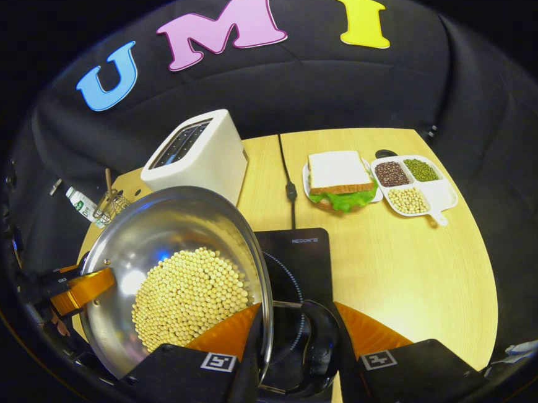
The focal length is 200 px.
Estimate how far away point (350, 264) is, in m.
0.270
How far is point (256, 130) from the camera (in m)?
0.611
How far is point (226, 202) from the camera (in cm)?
14.9
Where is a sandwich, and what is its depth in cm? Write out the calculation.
Position in the image: (342, 184)
Endpoints: (308, 182), (375, 180)
Size in the image = √((375 − 308)² + (182 − 180)²) = 67 px
Actual size ≈ 10.8 cm
Distance from the camera = focal length × actual size ÷ size in the image = 200 × 10.8 ÷ 67 = 32.2 cm
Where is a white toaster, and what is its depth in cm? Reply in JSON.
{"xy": [199, 159], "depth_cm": 25.1}
